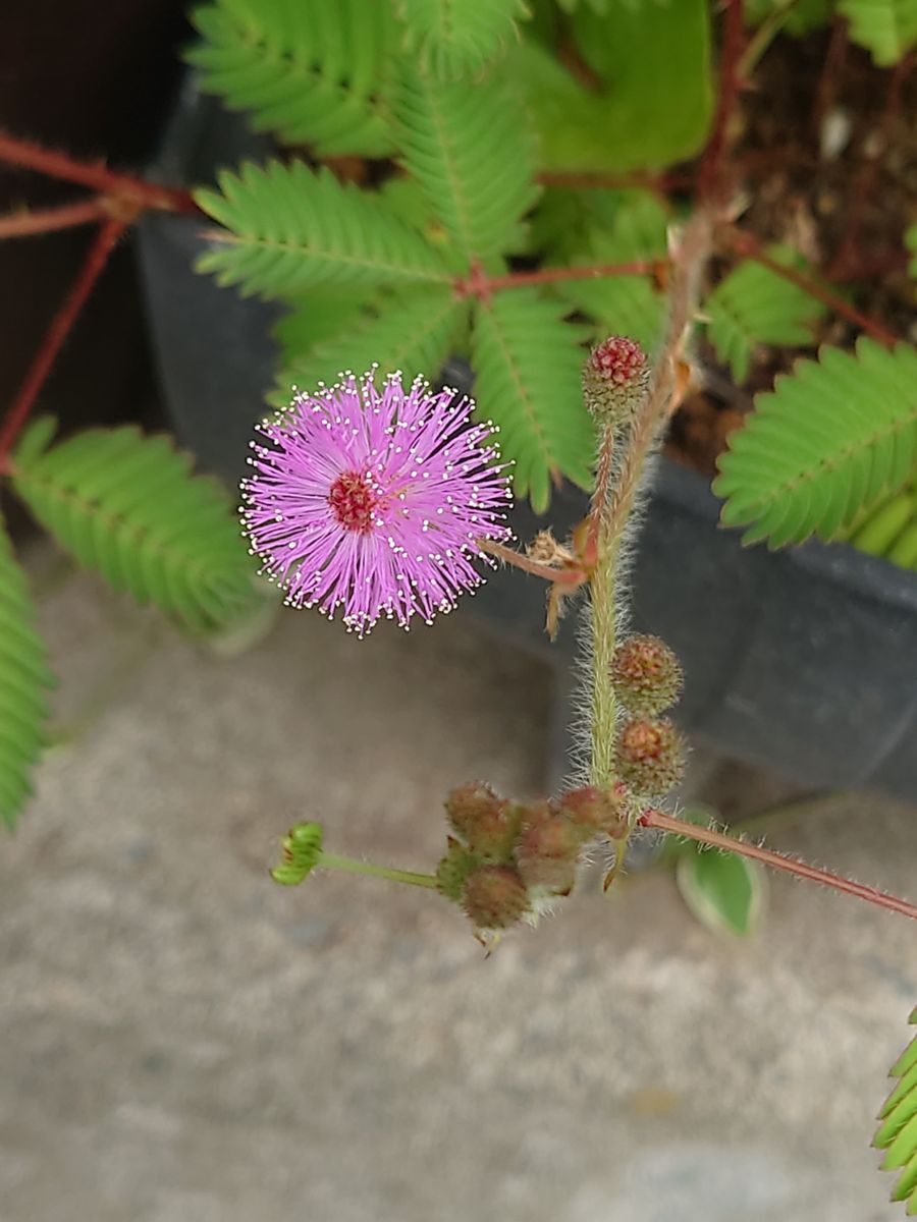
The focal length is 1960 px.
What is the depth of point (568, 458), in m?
0.163
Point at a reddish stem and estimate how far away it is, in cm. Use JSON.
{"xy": [555, 274], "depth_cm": 17.5}
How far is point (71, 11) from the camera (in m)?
0.209
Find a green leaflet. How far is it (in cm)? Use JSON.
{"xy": [310, 234], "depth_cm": 16.7}
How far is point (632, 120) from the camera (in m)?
0.200
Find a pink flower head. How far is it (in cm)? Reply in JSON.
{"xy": [374, 500], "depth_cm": 15.7}
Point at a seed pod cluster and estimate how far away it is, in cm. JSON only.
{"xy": [520, 849], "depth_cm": 14.0}
